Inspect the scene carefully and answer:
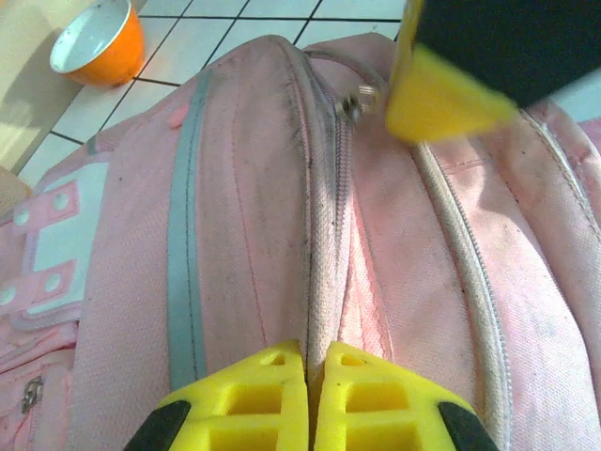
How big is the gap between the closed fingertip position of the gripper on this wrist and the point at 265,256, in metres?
0.041

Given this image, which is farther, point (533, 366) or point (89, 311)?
point (89, 311)

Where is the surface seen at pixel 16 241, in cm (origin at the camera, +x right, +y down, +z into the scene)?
(-18.8, 1.0, 24.5)

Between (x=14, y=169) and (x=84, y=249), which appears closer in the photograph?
(x=84, y=249)

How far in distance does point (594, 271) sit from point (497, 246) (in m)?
0.027

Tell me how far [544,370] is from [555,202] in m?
0.054

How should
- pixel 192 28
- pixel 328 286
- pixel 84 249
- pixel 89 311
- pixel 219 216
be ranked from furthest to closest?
pixel 192 28
pixel 84 249
pixel 89 311
pixel 219 216
pixel 328 286

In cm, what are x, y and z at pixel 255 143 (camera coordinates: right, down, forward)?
(-1.6, -3.2, 14.3)

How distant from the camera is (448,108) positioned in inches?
4.17

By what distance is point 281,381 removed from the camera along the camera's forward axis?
0.235 ft

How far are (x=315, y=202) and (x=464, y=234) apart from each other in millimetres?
48

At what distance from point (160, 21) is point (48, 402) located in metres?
0.471

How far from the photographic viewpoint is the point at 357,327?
0.111m

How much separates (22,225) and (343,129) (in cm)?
23.6

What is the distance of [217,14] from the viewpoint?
434 millimetres

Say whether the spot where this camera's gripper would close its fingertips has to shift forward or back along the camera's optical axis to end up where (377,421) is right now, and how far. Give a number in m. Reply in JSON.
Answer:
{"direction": "back", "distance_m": 0.035}

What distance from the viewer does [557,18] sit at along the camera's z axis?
80mm

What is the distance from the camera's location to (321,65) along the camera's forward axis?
166 mm

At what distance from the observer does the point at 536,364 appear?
104 millimetres

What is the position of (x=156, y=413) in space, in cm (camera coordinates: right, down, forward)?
(-2.4, 3.1, 6.1)

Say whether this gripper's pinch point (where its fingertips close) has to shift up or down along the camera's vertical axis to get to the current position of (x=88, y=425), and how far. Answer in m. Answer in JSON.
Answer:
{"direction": "down", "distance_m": 0.044}

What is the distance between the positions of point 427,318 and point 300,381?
0.180 ft

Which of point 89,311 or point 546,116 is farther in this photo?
point 89,311

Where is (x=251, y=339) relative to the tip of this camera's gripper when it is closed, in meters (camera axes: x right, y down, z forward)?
(-0.017, 0.002, 0.026)

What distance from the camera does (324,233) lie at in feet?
0.328

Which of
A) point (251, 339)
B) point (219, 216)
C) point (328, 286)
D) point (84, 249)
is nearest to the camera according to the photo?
point (328, 286)

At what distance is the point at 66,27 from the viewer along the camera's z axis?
44.7 centimetres
